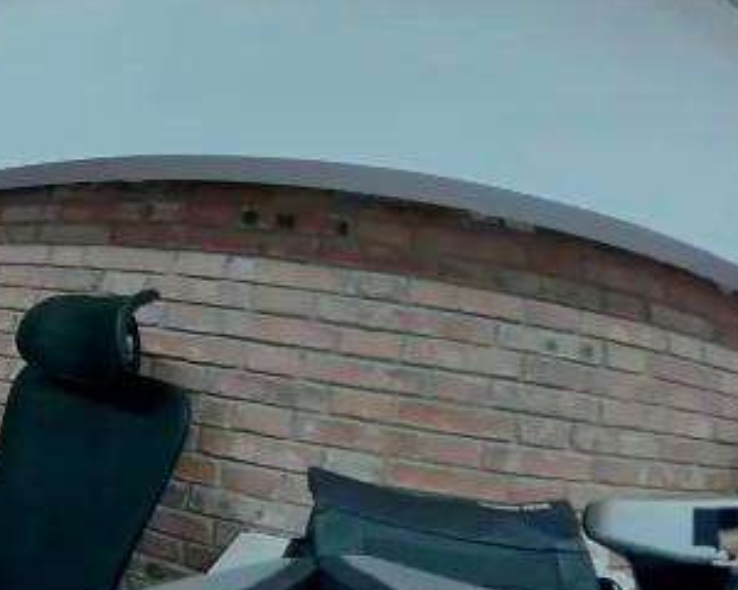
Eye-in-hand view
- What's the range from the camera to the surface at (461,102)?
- 69.6 cm.
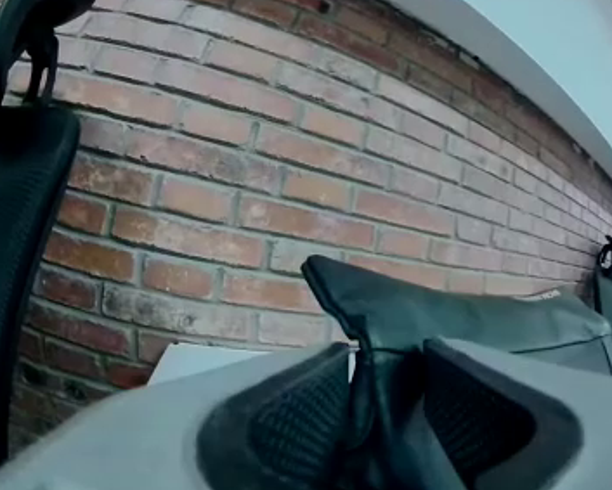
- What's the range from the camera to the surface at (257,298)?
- 42.3 cm.
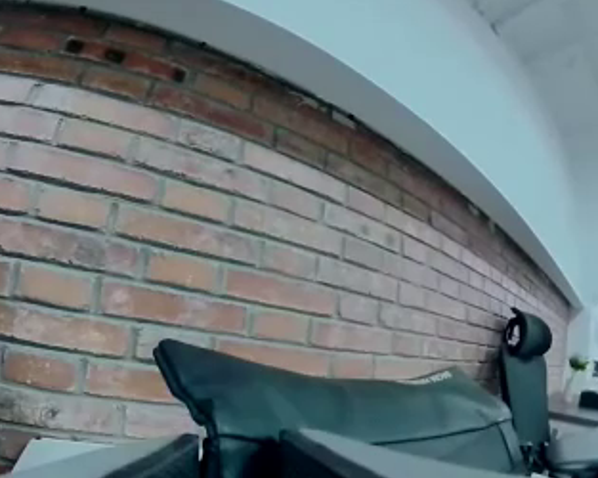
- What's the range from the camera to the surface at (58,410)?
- 25.8 cm.
